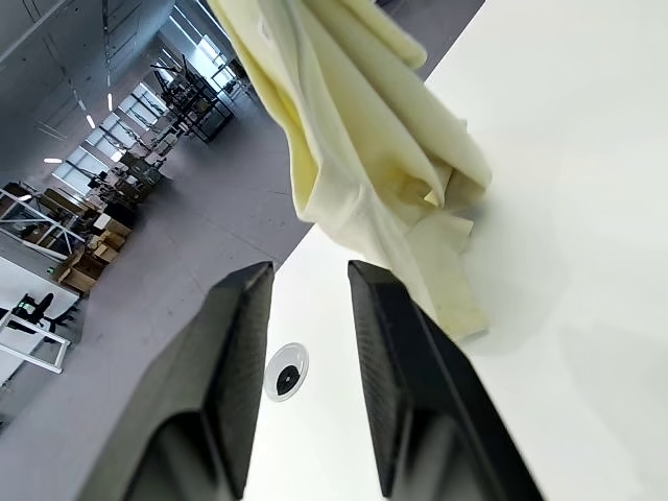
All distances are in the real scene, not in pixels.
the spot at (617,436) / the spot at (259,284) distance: 207 millimeters
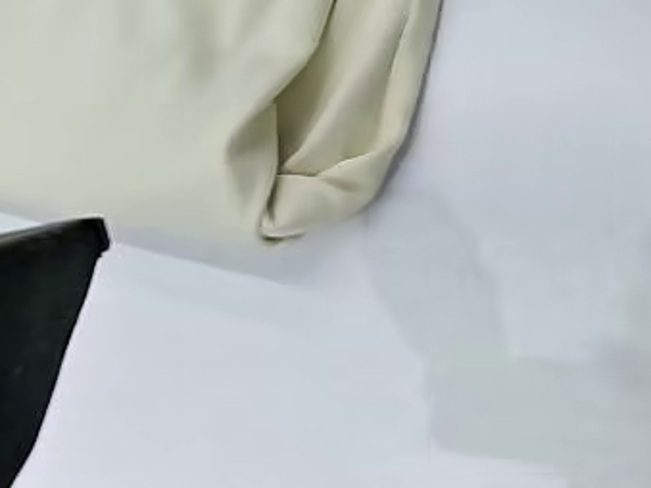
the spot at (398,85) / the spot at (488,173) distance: 39 millimeters
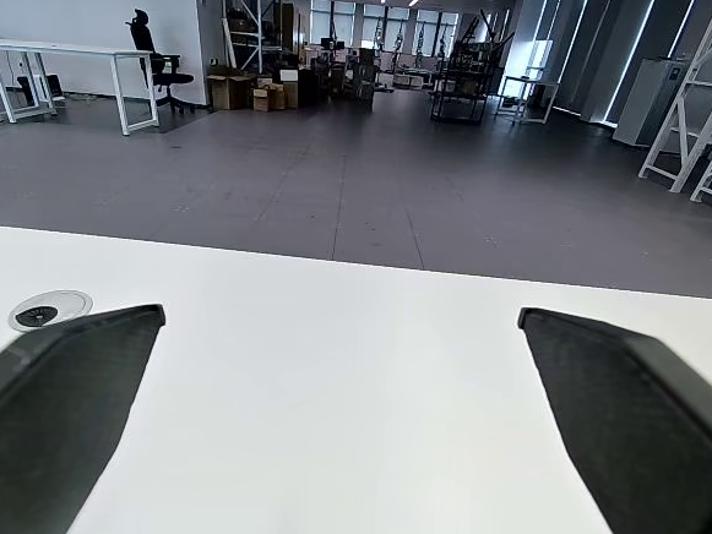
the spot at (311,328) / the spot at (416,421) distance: 117 millimeters
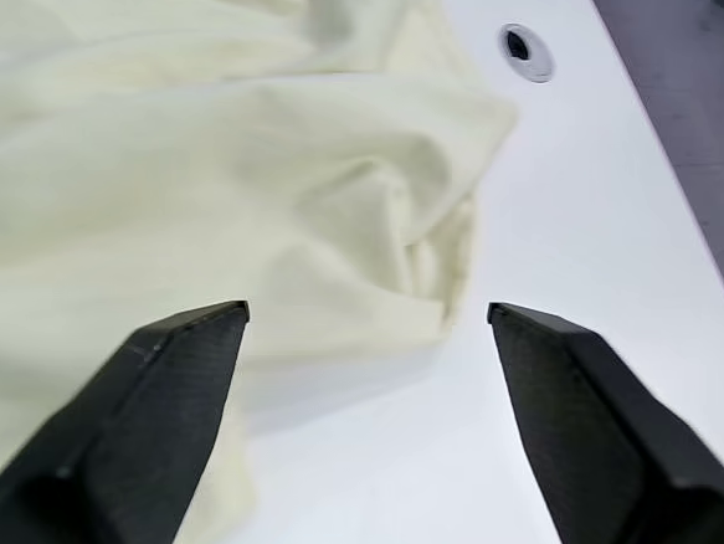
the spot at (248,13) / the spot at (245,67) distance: 42 millimeters
